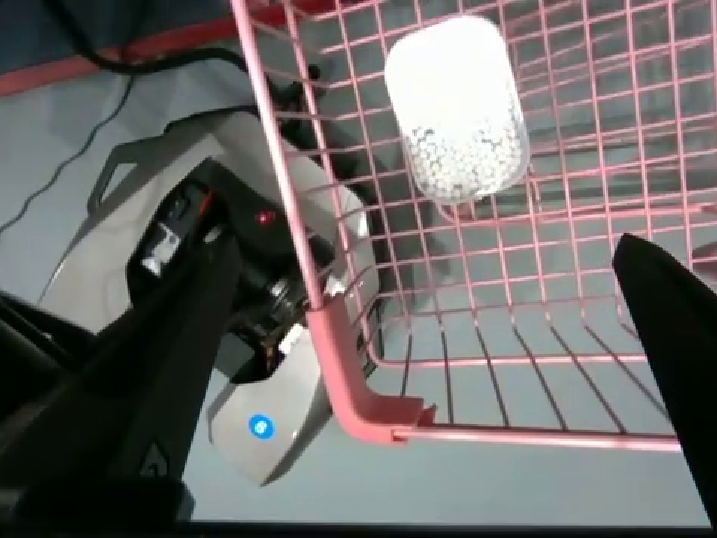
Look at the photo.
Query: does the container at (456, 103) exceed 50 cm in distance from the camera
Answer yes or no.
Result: No
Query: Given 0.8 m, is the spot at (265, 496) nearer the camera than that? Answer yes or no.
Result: No
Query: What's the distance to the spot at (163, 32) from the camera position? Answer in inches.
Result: 36.4 in
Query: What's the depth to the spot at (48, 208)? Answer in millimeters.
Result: 1185 mm
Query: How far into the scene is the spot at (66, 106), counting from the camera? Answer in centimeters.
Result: 110.9 cm
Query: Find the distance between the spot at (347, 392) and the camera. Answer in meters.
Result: 0.265 m
